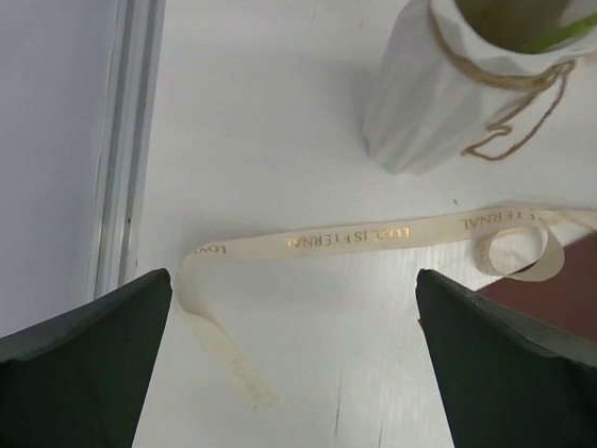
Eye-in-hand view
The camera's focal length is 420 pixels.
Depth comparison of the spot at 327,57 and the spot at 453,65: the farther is the spot at 327,57.
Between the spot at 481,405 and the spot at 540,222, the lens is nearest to the spot at 481,405.
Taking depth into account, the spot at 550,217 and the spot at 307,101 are 9.5 inches apart.
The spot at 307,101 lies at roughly 15.4 inches from the camera.
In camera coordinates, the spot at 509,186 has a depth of 14.7 inches.
